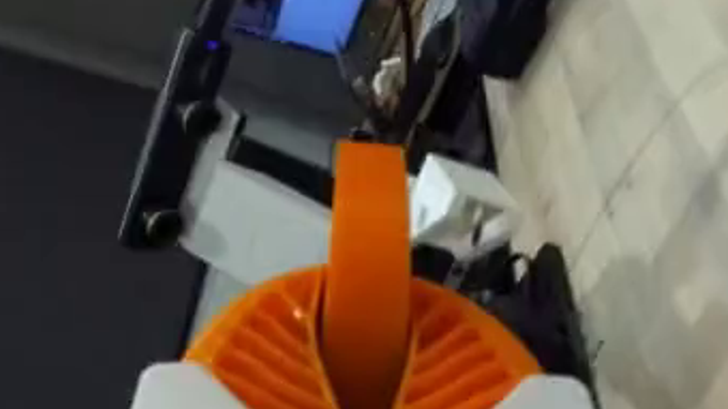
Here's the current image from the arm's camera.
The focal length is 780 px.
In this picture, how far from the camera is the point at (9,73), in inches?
117.0 in
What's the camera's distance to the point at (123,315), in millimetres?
2392 mm
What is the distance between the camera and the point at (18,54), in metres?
3.068 m
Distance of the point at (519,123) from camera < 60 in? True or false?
true
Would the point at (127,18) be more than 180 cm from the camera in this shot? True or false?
true
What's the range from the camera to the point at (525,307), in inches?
23.7 in
